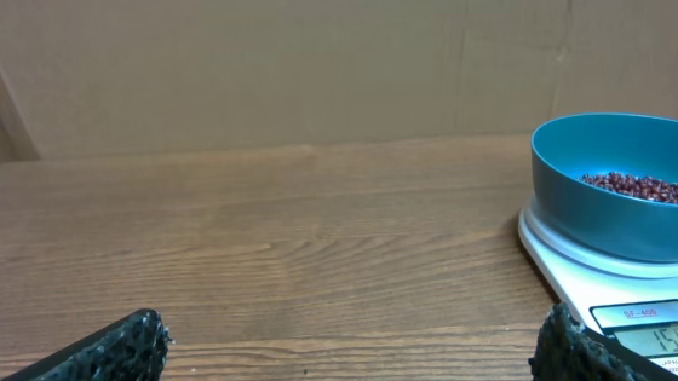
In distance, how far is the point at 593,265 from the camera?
0.296 m

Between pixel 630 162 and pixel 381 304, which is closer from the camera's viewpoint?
pixel 381 304

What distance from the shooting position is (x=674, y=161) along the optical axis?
34.3cm

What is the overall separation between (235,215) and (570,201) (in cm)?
34.0

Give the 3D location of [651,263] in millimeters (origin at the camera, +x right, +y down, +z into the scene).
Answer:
(234, 54, 280)

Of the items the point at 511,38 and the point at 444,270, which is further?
the point at 511,38

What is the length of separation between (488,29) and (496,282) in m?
0.375

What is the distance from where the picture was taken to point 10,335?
32.7 centimetres

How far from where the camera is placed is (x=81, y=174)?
586 mm

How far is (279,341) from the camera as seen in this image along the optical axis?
0.981 ft

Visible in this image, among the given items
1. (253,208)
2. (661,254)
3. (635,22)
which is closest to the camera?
(661,254)

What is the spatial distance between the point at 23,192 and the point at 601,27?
2.720 ft

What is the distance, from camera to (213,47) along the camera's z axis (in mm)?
558

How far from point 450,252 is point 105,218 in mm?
397

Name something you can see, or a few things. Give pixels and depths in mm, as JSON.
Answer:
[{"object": "bowl", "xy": [647, 186], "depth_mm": 340}, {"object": "scale", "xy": [647, 319], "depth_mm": 263}]

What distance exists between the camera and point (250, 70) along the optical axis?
0.573 metres

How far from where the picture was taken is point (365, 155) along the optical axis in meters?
0.574

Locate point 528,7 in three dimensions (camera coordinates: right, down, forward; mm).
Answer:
(259, -250, 524)
